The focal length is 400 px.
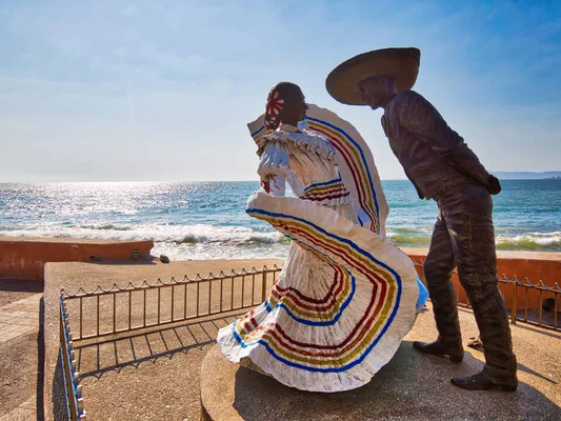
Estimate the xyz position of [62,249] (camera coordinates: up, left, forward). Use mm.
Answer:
(-888, 4901, 9093)

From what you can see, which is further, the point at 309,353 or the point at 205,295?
the point at 205,295

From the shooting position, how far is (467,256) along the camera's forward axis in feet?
8.39

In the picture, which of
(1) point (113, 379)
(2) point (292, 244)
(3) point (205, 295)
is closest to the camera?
(2) point (292, 244)

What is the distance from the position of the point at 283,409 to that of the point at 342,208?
1376 millimetres

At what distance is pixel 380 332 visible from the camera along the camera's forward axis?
98.0 inches

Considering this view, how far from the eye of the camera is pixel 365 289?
2531mm

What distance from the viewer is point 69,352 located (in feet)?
8.31

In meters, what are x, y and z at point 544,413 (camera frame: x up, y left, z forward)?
(-1.25, -1.63, 2.43)

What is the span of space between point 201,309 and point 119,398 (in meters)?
2.57

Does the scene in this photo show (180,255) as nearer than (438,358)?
No

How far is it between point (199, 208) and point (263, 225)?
19.6 meters

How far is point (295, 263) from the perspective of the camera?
2860 millimetres

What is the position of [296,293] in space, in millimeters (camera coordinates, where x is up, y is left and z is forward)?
(-577, -112, 2789)

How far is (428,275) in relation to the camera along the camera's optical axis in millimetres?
2965

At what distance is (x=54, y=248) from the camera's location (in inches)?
358

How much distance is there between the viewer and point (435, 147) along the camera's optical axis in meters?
2.59

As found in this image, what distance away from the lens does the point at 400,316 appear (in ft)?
8.03

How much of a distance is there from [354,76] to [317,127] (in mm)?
514

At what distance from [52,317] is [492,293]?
4.77 m

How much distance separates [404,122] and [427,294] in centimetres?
136

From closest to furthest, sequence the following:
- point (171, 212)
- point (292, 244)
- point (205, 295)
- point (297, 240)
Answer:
point (297, 240) < point (292, 244) < point (205, 295) < point (171, 212)
